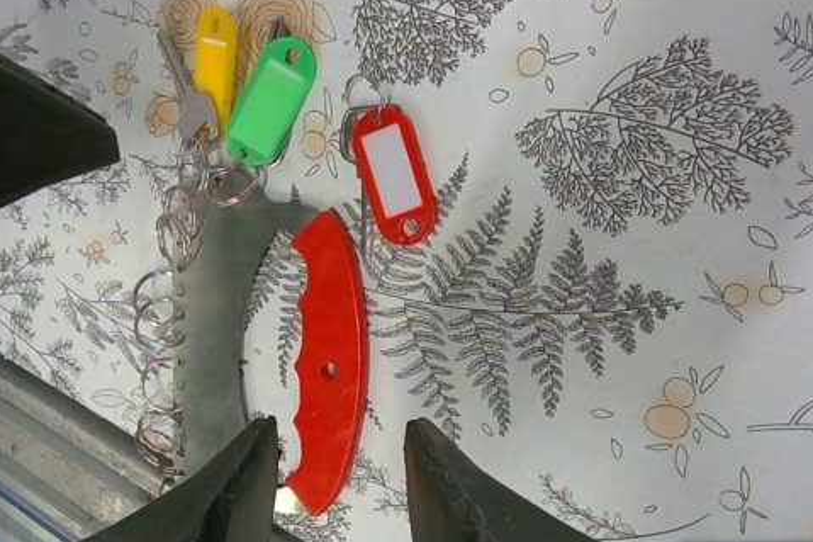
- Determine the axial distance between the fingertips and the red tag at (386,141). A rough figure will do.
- 12 centimeters
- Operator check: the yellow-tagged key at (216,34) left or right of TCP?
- Left
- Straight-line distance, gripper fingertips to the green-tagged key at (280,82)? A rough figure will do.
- 15 centimeters
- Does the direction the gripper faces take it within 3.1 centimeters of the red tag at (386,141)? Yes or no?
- Yes
